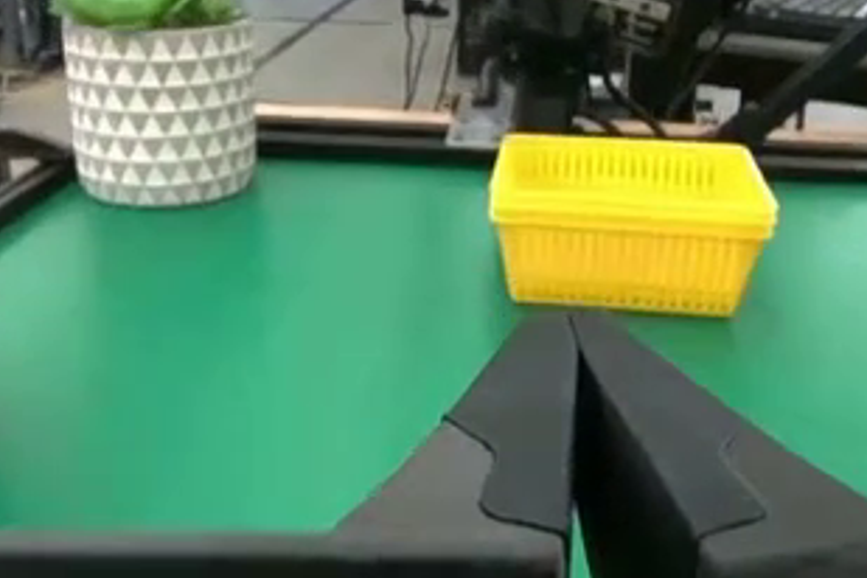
In the frame, is the yellow basket near (x=635, y=220) to the right or to the left of the white plant pot near (x=155, y=82)? Answer: right
Estimate the width of the white plant pot near (x=155, y=82): is it below 7.2 cm? Answer: no
Would you say the yellow basket near (x=635, y=220) is wider than 30 cm? Answer: no
Up or down in the image: which way must the yellow basket near (x=635, y=220) move to reach the white plant pot near (x=155, y=82)? Answer: up
